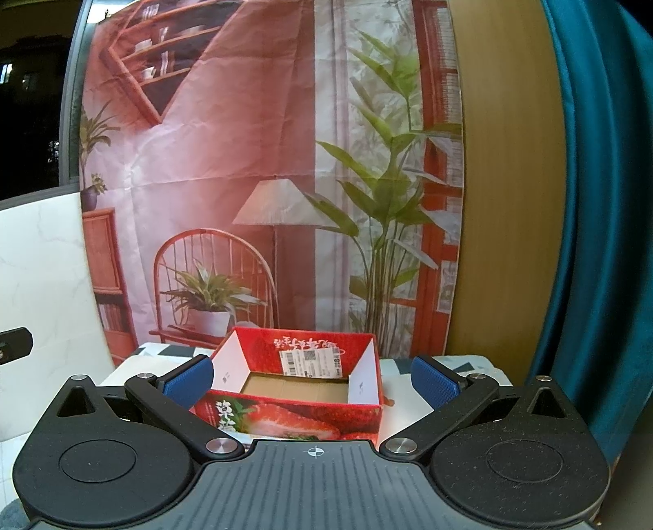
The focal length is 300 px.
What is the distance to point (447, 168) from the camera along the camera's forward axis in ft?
2.280

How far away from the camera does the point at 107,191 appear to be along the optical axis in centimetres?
81.1

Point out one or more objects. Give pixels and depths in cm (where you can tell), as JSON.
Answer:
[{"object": "strawberry box", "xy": [294, 420], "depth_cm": 42.2}, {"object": "barcode label", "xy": [312, 361], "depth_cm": 63.9}, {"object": "teal curtain", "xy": [592, 245]}]

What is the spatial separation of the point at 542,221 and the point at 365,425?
628 millimetres

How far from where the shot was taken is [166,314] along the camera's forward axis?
0.924m

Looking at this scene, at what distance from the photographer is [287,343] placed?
2.089 ft

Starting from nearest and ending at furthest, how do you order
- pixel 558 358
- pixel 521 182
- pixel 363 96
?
pixel 558 358 → pixel 521 182 → pixel 363 96

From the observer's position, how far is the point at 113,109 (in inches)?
28.61

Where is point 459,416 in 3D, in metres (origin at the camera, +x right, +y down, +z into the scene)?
(0.038, 0.034, 0.067)

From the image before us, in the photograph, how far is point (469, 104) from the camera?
0.625m

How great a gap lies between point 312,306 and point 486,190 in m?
0.576

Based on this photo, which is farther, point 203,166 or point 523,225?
point 203,166

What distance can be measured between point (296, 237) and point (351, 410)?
1.673 feet

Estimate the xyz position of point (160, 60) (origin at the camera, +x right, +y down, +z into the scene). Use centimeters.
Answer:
(-47.6, -69.4, 66.3)

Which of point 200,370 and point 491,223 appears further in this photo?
point 491,223

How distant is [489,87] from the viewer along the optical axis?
0.569m

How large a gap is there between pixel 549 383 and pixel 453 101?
2.677ft

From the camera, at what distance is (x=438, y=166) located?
2.283ft
